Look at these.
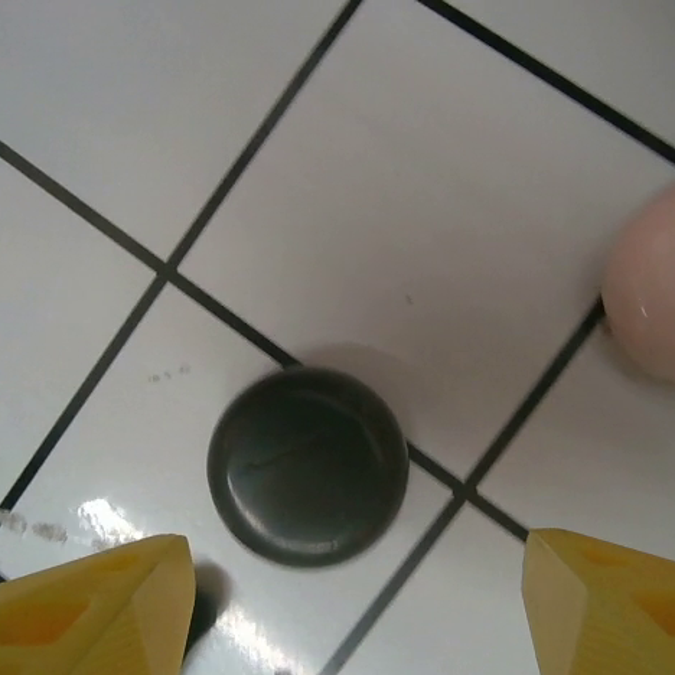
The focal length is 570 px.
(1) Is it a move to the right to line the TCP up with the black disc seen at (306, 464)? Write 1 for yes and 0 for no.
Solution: 0
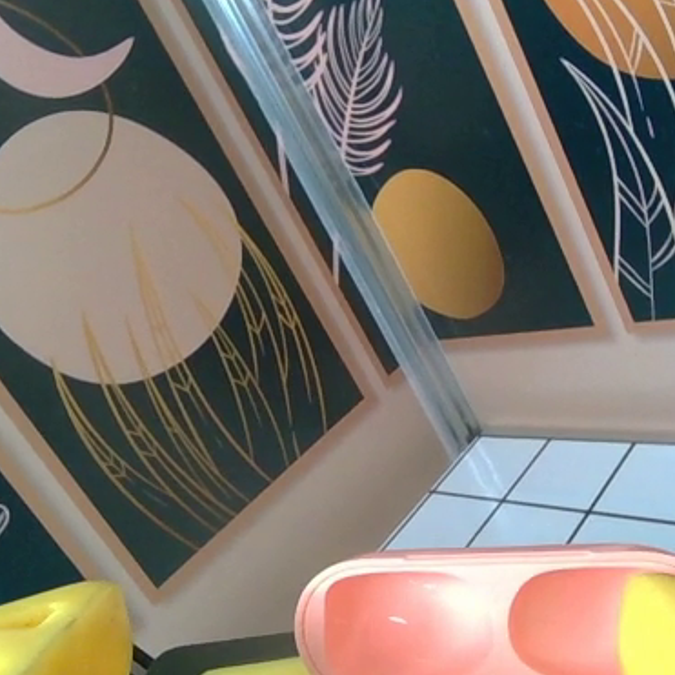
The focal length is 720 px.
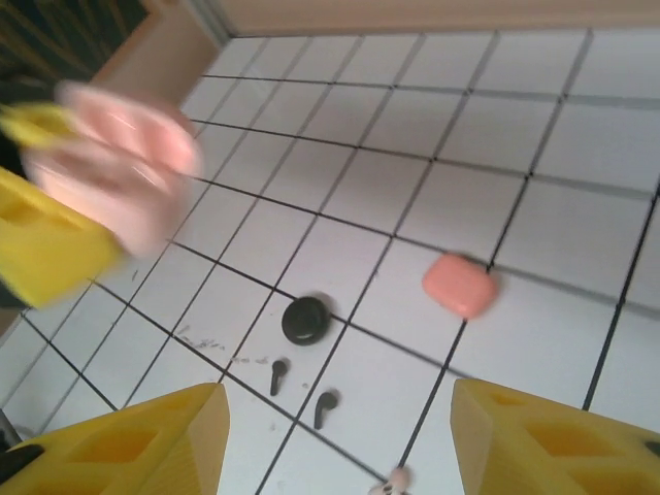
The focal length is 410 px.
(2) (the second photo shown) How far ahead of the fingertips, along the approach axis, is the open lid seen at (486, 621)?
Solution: Approx. 0.6 cm
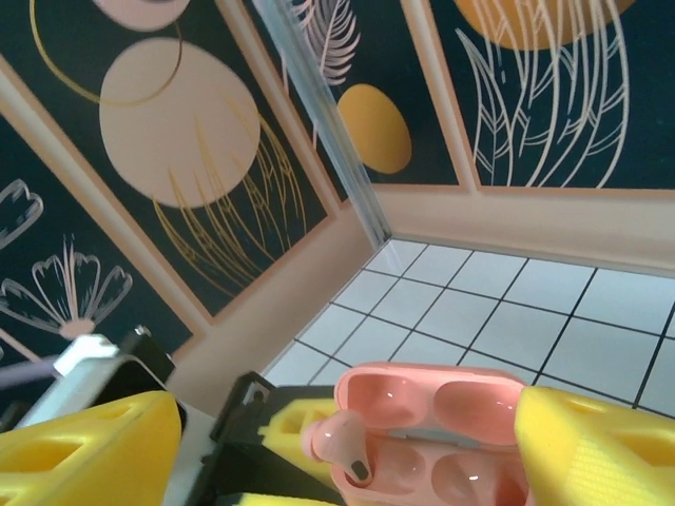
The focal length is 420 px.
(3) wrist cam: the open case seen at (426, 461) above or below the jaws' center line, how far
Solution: Down 3.3 cm
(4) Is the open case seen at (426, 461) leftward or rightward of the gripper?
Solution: Right
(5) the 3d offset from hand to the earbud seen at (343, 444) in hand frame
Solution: Left 0.0 cm, down 2.8 cm, forward 1.4 cm
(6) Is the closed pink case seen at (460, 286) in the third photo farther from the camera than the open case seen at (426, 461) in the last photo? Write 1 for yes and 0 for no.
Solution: 1
